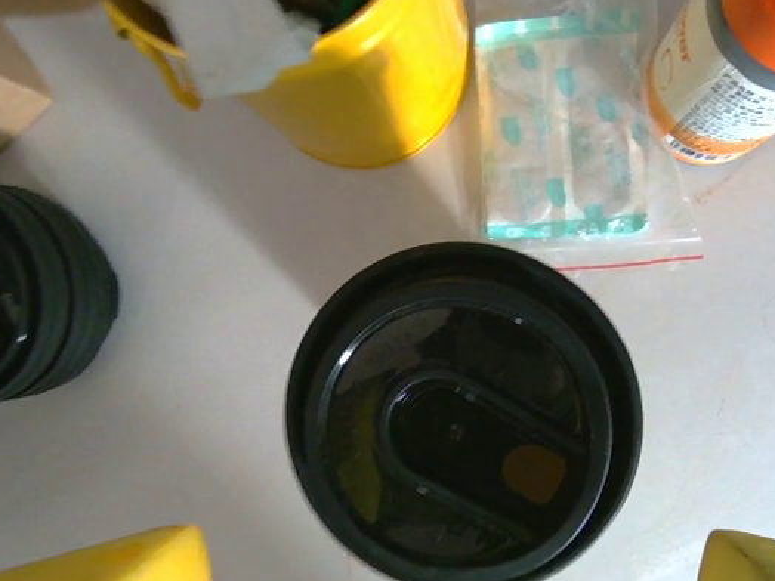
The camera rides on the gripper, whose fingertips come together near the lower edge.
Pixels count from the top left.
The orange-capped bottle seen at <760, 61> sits 145mm from the gripper's fingertips.
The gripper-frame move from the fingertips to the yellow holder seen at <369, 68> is 24mm left, 70mm up and 108mm forward.
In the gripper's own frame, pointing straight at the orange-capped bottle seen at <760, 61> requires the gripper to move up.
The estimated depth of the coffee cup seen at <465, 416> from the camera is 137mm.
